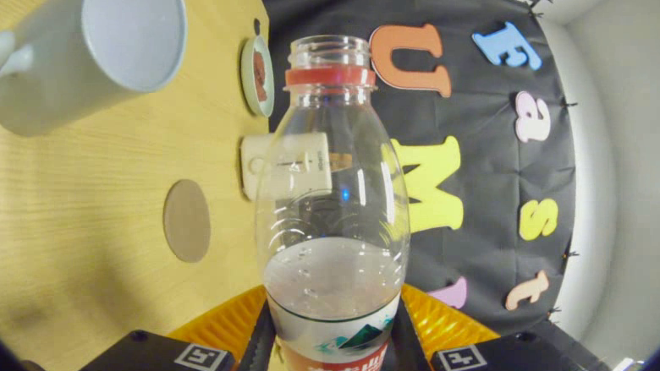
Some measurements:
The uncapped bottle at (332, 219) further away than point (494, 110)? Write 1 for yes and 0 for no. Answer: 0
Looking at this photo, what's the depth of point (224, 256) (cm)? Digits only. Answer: 36.5
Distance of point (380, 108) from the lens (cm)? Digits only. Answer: 83.3
